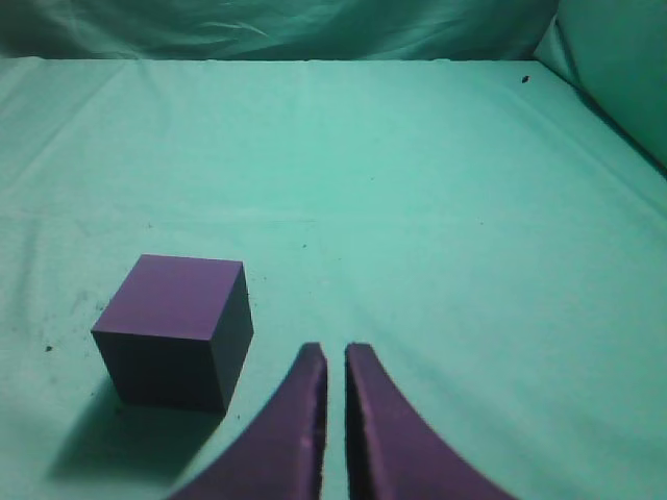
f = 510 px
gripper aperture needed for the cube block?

Around 79 mm, I'd say.

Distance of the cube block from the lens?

About 223 mm from the camera.

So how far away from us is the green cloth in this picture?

Roughly 388 mm.

